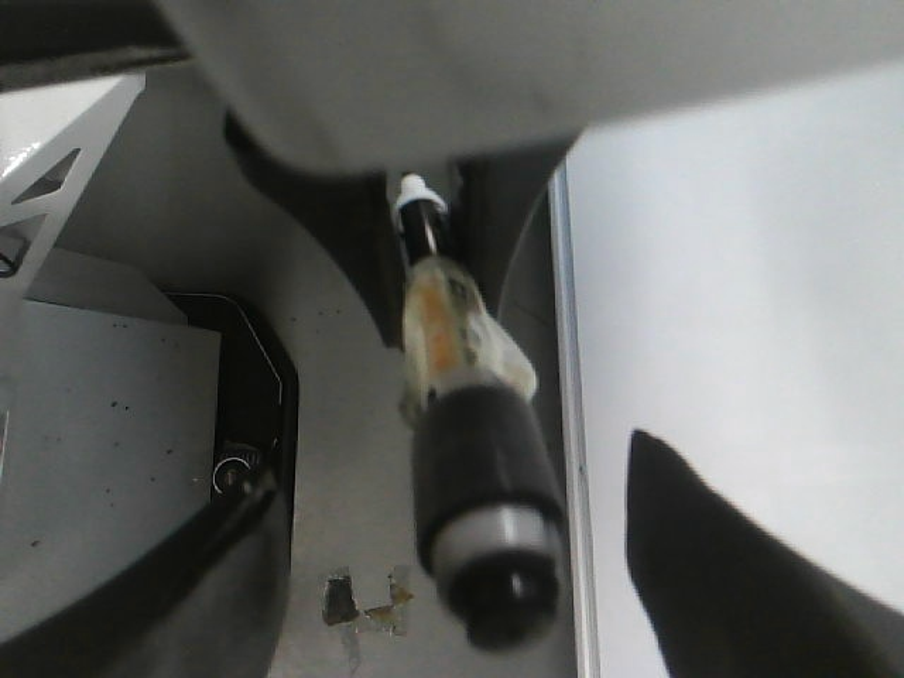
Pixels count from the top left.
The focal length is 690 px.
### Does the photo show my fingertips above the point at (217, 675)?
Yes

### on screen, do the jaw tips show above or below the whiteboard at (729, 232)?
Below

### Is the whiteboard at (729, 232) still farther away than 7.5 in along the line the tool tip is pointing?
Yes

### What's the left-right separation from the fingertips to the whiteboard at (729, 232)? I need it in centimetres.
16 cm right

